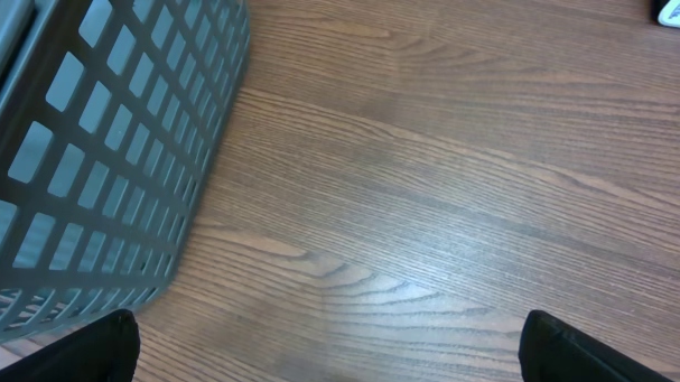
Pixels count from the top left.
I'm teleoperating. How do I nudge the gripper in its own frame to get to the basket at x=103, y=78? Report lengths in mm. 112 mm left; 48 mm up; 123 mm forward
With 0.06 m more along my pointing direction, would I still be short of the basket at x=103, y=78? Yes
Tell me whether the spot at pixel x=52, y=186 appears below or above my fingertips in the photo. Above
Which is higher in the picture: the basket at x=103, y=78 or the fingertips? The basket at x=103, y=78
